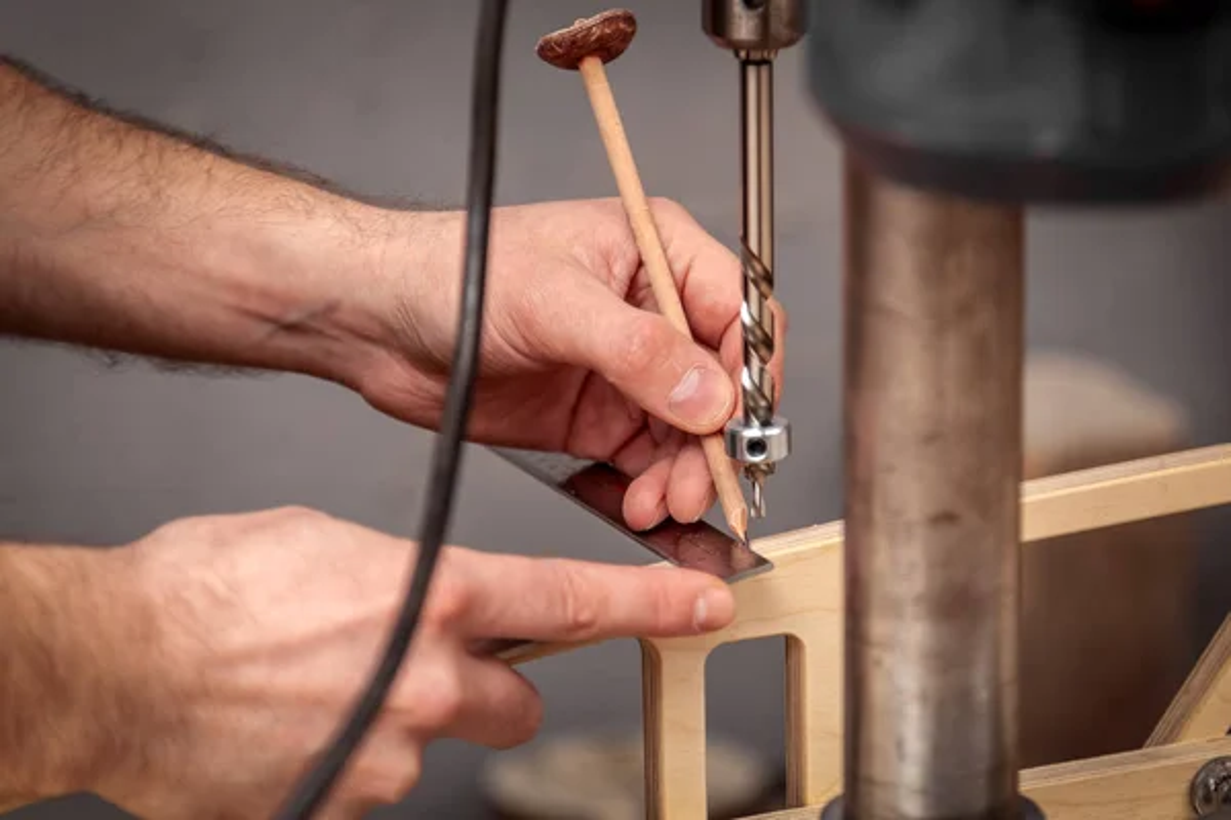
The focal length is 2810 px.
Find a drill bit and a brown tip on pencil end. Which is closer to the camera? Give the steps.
Drill bit: pixel (756, 257), depth ~ 71.4 cm
Brown tip on pencil end: pixel (589, 39), depth ~ 79.3 cm
Compare the depths: 71.4 < 79.3
Closer: drill bit
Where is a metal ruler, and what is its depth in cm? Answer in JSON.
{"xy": [610, 511], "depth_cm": 82.9}
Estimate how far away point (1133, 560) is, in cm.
112.0
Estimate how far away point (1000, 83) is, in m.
0.504
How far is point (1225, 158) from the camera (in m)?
0.504
